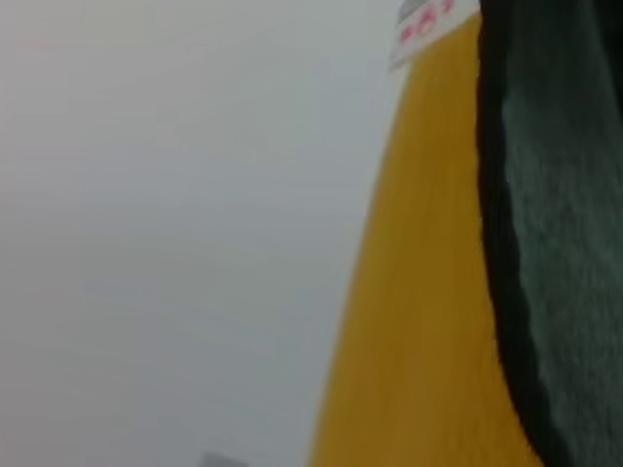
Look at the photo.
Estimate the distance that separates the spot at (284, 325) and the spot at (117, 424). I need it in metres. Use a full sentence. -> A string stretched from the spot at (284, 325) to the spot at (117, 424) would measure 0.119 m.
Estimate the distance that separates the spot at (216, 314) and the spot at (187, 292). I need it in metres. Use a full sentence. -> A string stretched from the spot at (216, 314) to the spot at (187, 292) would measure 0.023 m.
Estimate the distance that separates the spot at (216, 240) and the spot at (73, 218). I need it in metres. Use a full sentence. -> A string stretched from the spot at (216, 240) to the spot at (73, 218) would measure 0.091 m.
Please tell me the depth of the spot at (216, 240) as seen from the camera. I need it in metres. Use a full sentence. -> The z-distance from the camera to the spot at (216, 240) is 0.858 m.
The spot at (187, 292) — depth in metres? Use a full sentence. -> Along the camera's viewing axis, the spot at (187, 292) is 0.853 m out.
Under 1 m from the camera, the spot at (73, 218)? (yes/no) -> yes
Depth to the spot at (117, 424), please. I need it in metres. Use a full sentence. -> The distance between the lens and the spot at (117, 424) is 0.841 m.
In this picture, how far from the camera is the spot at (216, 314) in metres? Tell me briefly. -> The camera depth at the spot at (216, 314) is 0.850 m.
